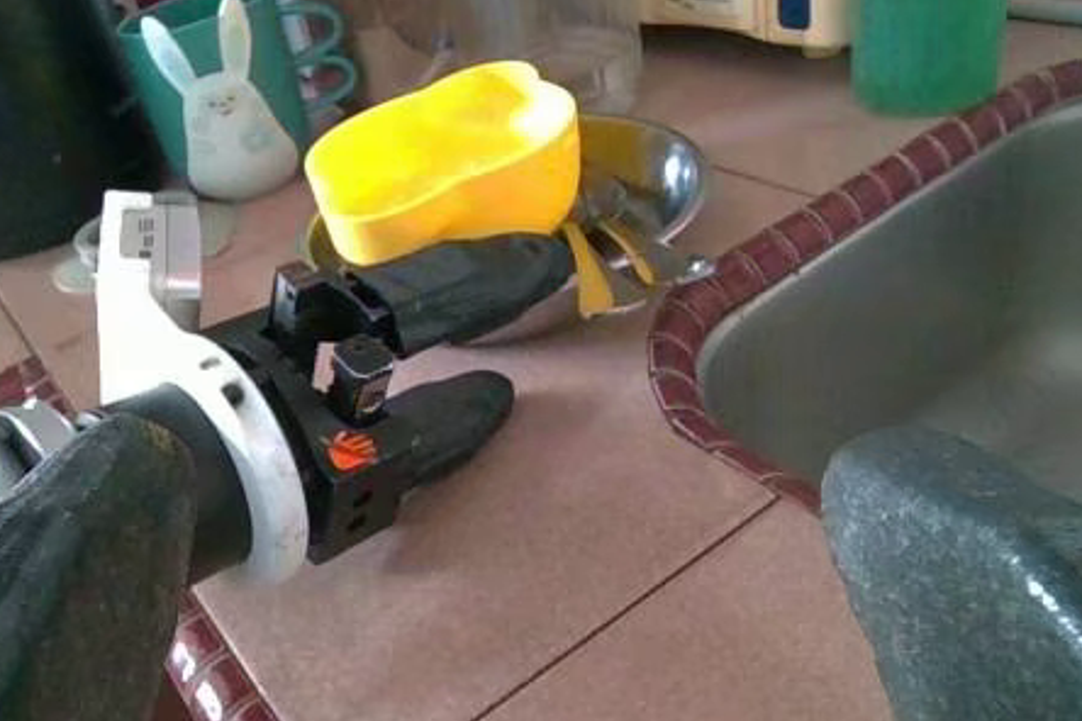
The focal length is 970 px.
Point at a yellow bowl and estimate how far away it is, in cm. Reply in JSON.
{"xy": [461, 147], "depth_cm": 40.9}
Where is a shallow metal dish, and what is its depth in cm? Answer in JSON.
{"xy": [644, 154], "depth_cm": 39.5}
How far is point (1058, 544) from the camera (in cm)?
6.9
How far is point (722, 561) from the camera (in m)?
0.247
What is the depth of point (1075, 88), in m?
0.422
